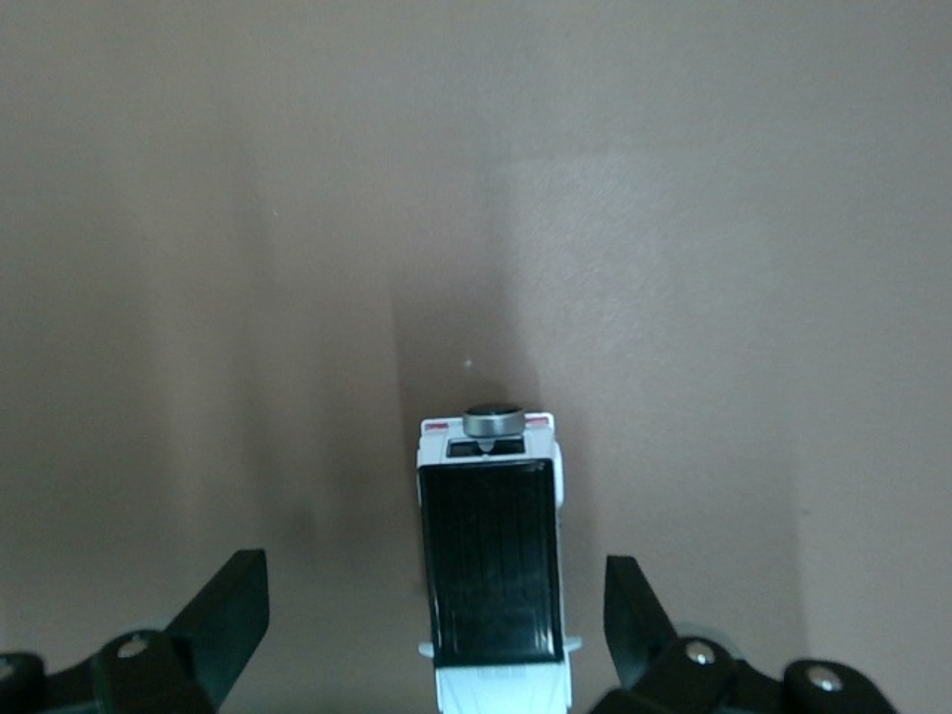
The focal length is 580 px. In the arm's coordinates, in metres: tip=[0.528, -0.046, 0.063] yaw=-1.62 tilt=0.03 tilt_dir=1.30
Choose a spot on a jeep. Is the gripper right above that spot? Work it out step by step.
Jeep: at (493, 573)
Spot straight below the gripper: (446, 544)
Gap right in the image ≈ 0.015 m
Gap up in the image ≈ -0.009 m
Image right, in the arm's axes = (cos(yaw), sin(yaw)) = (cos(-1.62), sin(-1.62)) = (-0.049, -0.999)
Image up, in the arm's axes = (-sin(yaw), cos(yaw)) = (0.999, -0.049)
Move = gap right × image right + gap up × image up = 0.015 × (-0.049, -0.999) + (-0.009) × (0.999, -0.049) = (-0.010, -0.015) m
New position = tip + move = (0.528, -0.046) + (-0.010, -0.015) = (0.518, -0.061) m
Length of the move = √((-0.010)² + (-0.015)²) = 0.018 m
Lined up (within 0.02 m)? 0.018 < 0.02, so yes
